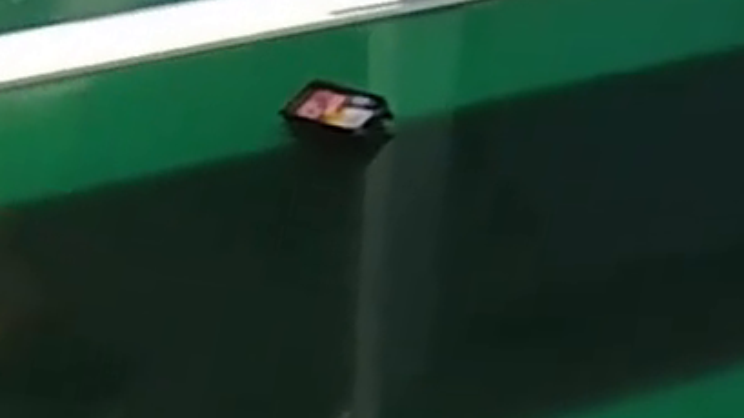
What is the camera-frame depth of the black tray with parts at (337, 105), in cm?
63.7
